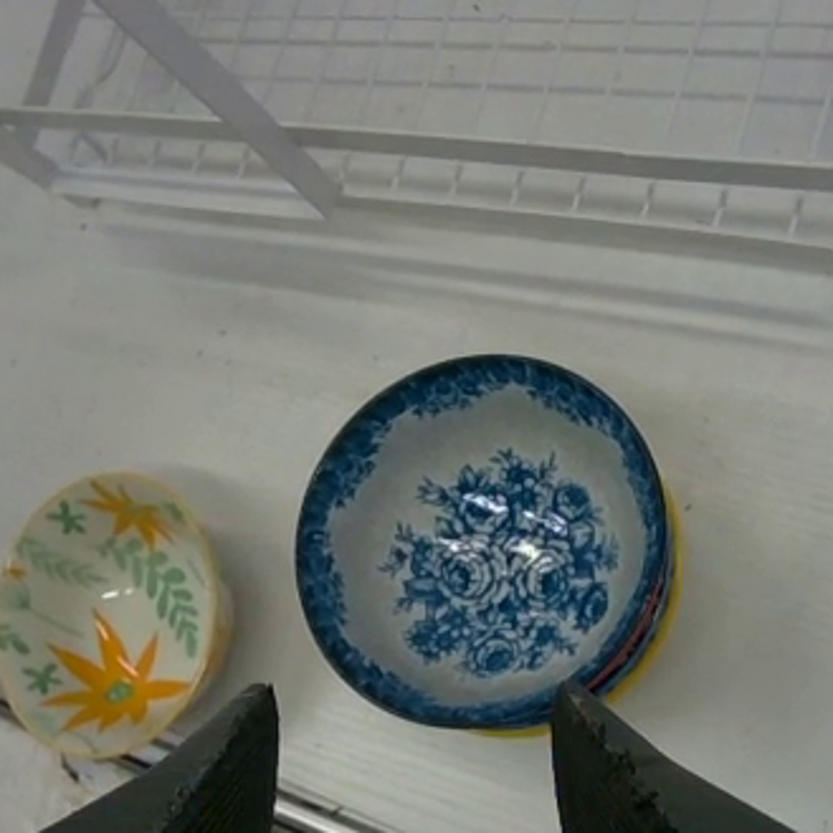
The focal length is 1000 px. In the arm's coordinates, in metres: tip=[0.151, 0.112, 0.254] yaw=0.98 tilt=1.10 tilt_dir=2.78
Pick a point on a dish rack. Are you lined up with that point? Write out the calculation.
Dish rack: at (654, 89)
Where the gripper would land, going straight down: (688, 705)
Error right in the image ~ -0.002 m
Error up in the image ~ 0.253 m
Image right, in the arm's axes = (cos(yaw), sin(yaw)) = (cos(0.98), sin(0.98)) = (0.557, 0.830)
Image up, in the arm's axes = (-sin(yaw), cos(yaw)) = (-0.830, 0.557)
Move = error right * image right + error up * image up = -0.002 * (0.557, 0.830) + 0.253 * (-0.830, 0.557) = (-0.211, 0.139) m
Target = tip + move = (0.151, 0.112) + (-0.211, 0.139) = (-0.060, 0.251) m
Length of the move = sqrt((-0.211)**2 + 0.139**2) = 0.253 m
Lined up (within 0.02 m)? 0.253 >= 0.02, so no
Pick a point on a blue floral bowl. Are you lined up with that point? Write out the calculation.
Blue floral bowl: at (482, 545)
Where the gripper would land, going straight down: (688, 705)
Error right in the image ~ -0.056 m
Error up in the image ~ 0.054 m
Image right, in the arm's axes = (cos(yaw), sin(yaw)) = (cos(0.98), sin(0.98)) = (0.557, 0.830)
Image up, in the arm's axes = (-sin(yaw), cos(yaw)) = (-0.830, 0.557)
Move = error right * image right + error up * image up = -0.056 * (0.557, 0.830) + 0.054 * (-0.830, 0.557) = (-0.076, -0.016) m
Target = tip + move = (0.151, 0.112) + (-0.076, -0.016) = (0.075, 0.096) m
Length of the move = sqrt((-0.076)**2 + (-0.016)**2) = 0.078 m
Lined up (within 0.02 m)? 0.078 >= 0.02, so no
